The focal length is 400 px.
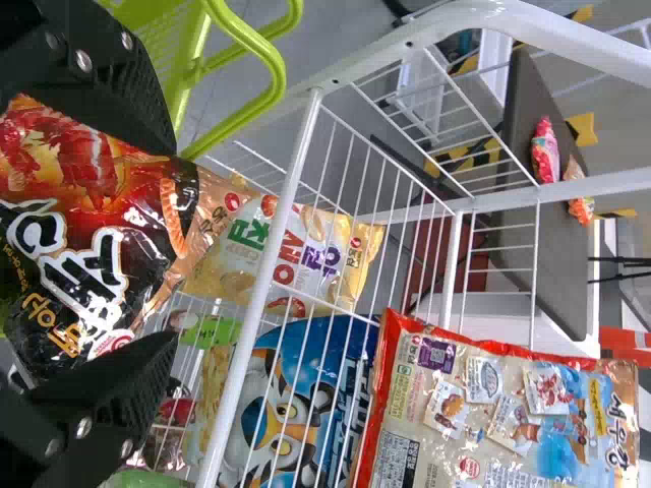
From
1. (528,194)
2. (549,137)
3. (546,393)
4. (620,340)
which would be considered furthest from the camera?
(620,340)

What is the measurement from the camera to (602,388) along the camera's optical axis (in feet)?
1.052

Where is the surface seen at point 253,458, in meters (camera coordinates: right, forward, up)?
(-0.085, 0.442, -0.241)

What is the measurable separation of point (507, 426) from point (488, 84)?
5.487ft

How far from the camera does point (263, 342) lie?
0.510m

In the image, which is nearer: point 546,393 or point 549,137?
point 546,393

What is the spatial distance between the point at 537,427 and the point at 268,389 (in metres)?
0.278

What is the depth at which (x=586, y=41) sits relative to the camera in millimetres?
254

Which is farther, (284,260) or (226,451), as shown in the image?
(284,260)

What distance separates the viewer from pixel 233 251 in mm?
537

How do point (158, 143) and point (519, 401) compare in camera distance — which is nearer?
point (158, 143)

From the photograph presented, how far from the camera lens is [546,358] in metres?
0.345

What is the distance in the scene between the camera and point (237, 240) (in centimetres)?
53.9

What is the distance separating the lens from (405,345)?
1.157 feet

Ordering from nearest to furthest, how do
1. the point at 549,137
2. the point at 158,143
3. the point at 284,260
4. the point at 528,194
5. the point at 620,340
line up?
the point at 158,143 → the point at 528,194 → the point at 284,260 → the point at 549,137 → the point at 620,340

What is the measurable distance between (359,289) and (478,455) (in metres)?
0.276

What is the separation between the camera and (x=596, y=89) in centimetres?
151.5

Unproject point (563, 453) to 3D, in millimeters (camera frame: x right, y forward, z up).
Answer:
(179, 305, -164)

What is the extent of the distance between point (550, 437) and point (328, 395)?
0.708ft

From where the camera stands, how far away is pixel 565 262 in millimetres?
1340

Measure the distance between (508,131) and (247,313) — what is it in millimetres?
1081

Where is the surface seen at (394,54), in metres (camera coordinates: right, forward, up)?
(0.047, 0.294, 0.138)

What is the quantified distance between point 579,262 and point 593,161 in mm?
562
